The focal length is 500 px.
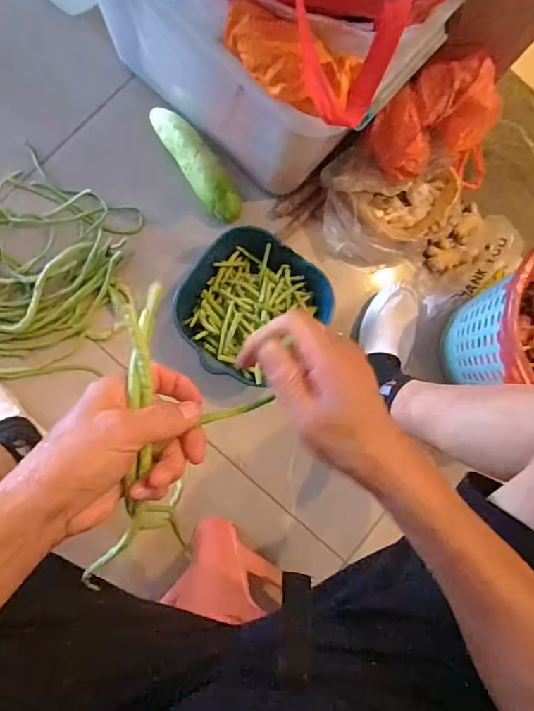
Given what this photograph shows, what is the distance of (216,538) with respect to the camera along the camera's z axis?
71.0 centimetres

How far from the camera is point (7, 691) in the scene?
333mm

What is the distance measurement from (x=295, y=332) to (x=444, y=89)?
0.54m

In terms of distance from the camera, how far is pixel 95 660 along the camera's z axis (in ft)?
1.21

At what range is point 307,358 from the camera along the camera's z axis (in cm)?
32.2

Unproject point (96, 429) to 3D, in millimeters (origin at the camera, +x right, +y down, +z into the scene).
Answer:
(-101, 44, 293)

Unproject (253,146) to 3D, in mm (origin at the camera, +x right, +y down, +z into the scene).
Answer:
(-18, -289, 688)

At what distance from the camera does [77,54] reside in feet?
2.79

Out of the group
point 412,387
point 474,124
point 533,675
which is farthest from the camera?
point 474,124

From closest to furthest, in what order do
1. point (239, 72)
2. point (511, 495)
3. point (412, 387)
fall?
point (511, 495) → point (239, 72) → point (412, 387)

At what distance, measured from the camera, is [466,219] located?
33.74 inches

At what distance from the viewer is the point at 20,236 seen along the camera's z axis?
0.76 meters

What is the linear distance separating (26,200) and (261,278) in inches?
15.61

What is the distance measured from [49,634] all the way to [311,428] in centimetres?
25.5

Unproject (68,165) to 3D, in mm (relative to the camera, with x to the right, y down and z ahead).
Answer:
(-319, -307, 800)

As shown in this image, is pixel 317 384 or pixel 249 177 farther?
pixel 249 177

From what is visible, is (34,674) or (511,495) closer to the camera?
(34,674)

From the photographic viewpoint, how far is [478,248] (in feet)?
2.74

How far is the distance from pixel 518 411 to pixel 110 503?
1.302 ft

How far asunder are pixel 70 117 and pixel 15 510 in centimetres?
82.3

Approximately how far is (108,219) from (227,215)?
186 millimetres

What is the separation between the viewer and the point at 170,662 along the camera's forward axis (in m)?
0.38

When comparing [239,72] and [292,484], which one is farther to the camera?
[292,484]
